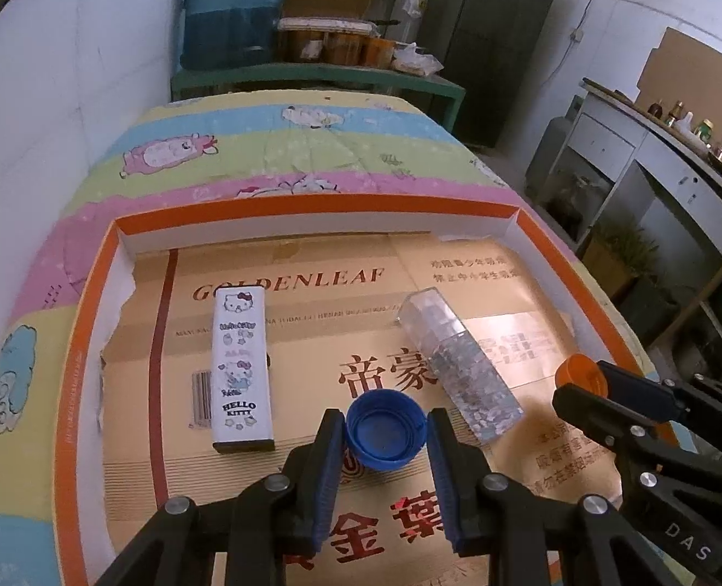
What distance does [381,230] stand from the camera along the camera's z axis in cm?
23.2

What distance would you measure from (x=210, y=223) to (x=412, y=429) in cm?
16.5

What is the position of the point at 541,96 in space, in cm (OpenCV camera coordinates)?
(109.5, -129.8, 164.6)

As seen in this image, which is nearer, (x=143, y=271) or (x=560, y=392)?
(x=560, y=392)

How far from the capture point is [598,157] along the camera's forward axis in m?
0.985

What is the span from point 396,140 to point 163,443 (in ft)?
1.307

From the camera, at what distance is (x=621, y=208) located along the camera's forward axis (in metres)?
0.995

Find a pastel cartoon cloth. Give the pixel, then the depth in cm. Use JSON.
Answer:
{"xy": [282, 136], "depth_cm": 35.0}

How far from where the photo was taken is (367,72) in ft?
2.460

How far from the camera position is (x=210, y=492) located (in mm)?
105

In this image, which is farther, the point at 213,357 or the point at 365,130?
the point at 365,130

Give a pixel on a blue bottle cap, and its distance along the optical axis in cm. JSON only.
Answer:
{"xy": [386, 431], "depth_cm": 11.5}

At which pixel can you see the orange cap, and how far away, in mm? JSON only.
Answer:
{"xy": [577, 374], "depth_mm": 138}

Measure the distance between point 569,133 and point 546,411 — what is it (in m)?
1.422

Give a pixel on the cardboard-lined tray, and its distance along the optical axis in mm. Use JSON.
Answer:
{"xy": [315, 215], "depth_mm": 211}

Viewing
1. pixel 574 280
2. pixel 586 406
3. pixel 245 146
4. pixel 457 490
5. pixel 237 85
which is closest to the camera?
pixel 457 490

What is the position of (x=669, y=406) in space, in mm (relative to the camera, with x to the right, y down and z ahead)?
(147, 49, 102)

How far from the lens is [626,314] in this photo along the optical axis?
3.118 feet

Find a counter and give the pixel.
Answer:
(692, 169)

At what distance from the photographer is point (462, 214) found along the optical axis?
24.1 centimetres

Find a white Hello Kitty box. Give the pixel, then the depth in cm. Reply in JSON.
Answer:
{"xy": [241, 368], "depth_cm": 13.0}

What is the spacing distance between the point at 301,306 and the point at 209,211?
84 mm

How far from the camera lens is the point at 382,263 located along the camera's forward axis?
212 mm
